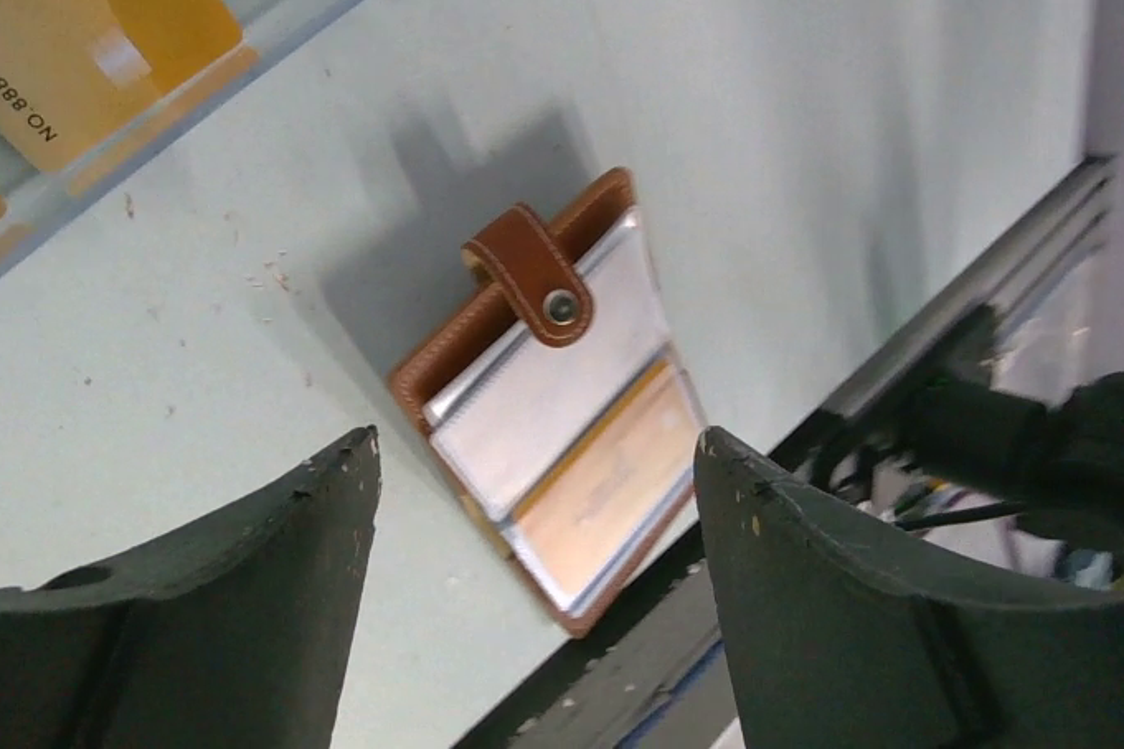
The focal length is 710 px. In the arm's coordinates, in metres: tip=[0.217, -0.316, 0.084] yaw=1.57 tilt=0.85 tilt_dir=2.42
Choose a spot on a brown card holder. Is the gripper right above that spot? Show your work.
Brown card holder: at (522, 253)
Spot straight below the gripper: (412, 380)
Offset right in the image ≈ 0.029 m
Offset up in the image ≈ 0.033 m
Image right, in the arm's axes = (cos(yaw), sin(yaw)) = (cos(1.57), sin(1.57)) = (0.001, 1.000)
Image up, in the arm's axes = (-sin(yaw), cos(yaw)) = (-1.000, 0.001)
Move = offset right × image right + offset up × image up = 0.029 × (0.001, 1.000) + 0.033 × (-1.000, 0.001) = (-0.033, 0.029) m
New position = tip + move = (0.217, -0.316) + (-0.033, 0.029) = (0.184, -0.287) m
Length of the move = √((-0.033)² + 0.029²) = 0.044 m
Lined up (within 0.02 m)? 0.044 ≥ 0.02, so no
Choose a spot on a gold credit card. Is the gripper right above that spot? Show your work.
Gold credit card: at (585, 510)
Spot straight below the gripper: (412, 380)
Offset right in the image ≈ 0.075 m
Offset up in the image ≈ -0.071 m
Image right, in the arm's axes = (cos(yaw), sin(yaw)) = (cos(1.57), sin(1.57)) = (0.001, 1.000)
Image up, in the arm's axes = (-sin(yaw), cos(yaw)) = (-1.000, 0.001)
Move = offset right × image right + offset up × image up = 0.075 × (0.001, 1.000) + (-0.071) × (-1.000, 0.001) = (0.071, 0.075) m
New position = tip + move = (0.217, -0.316) + (0.071, 0.075) = (0.288, -0.241) m
Length of the move = √(0.071² + 0.075²) = 0.103 m
Lined up (within 0.02 m)? 0.103 ≥ 0.02, so no
